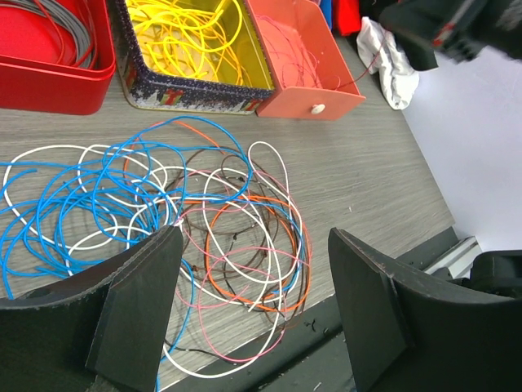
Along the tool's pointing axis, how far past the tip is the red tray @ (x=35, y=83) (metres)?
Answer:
Approximately 0.142 metres.
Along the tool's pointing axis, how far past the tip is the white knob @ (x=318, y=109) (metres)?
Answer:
Approximately 0.317 metres.
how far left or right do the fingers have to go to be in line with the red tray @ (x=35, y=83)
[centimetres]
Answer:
Left 16.8 centimetres.
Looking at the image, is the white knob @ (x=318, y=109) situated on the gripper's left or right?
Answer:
Right.
